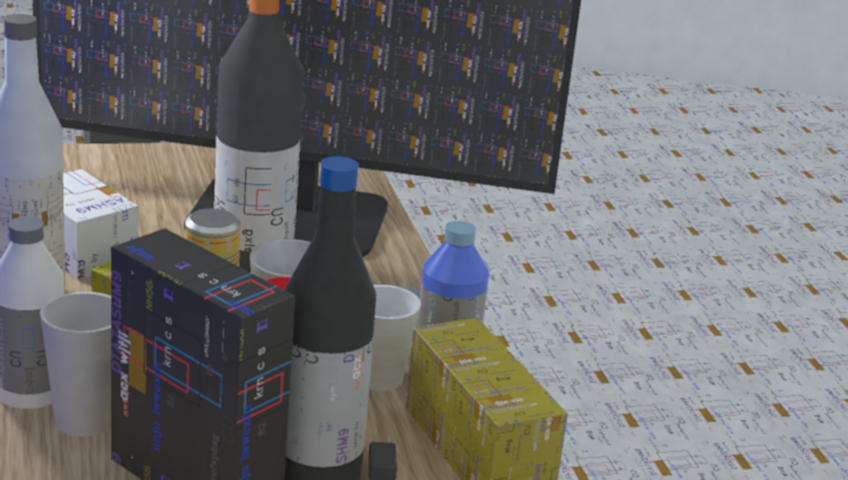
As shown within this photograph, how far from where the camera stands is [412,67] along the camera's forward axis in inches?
66.72

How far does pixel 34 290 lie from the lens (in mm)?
1337

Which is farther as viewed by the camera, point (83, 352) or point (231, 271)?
point (83, 352)

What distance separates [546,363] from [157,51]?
5.391 feet

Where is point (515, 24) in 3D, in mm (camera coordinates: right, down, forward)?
(100, -236, 1658)

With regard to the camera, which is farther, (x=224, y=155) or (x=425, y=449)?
(x=224, y=155)

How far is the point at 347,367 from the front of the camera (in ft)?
4.060

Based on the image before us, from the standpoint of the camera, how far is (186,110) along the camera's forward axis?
1.754 m

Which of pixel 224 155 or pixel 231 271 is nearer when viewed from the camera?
pixel 231 271

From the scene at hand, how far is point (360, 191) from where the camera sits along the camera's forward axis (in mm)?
1864

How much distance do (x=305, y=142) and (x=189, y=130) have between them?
0.452ft

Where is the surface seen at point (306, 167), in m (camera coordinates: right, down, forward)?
(-0.138, -0.085, 1.775)

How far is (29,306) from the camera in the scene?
134.1 centimetres

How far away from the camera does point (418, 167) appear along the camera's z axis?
1746 mm

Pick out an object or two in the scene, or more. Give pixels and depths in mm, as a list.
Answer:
- box (197, 364): 1200 mm
- monitor (359, 84): 1712 mm

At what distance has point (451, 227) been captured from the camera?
1.463 metres

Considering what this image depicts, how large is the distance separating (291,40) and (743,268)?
2223 mm

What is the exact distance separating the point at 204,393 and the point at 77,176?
1.840 feet
